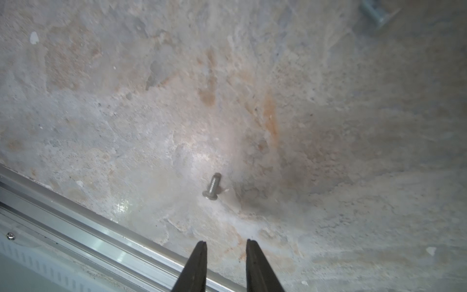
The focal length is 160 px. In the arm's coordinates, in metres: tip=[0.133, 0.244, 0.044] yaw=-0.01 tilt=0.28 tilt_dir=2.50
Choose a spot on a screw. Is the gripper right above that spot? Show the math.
Screw: pixel (210, 194)
Where the gripper would land: (238, 210)
Offset right in the picture ≈ -0.022 m
Offset up in the picture ≈ 0.011 m
Picture right, in the arm's axes = (cos(yaw), sin(yaw)) = (cos(-0.01), sin(-0.01)) = (1.000, -0.010)
Picture up, in the arm's axes = (-sin(yaw), cos(yaw)) = (0.010, 1.000)
Move = offset right * picture right + offset up * picture up = -0.022 * (1.000, -0.010) + 0.011 * (0.010, 1.000) = (-0.022, 0.011) m
Target = tip + move = (0.133, 0.244) + (-0.022, 0.011) = (0.111, 0.255) m
Distance to move = sqrt((-0.022)^2 + 0.011^2) = 0.025 m
Lined up (within 0.02 m)? 0.025 >= 0.02, so no
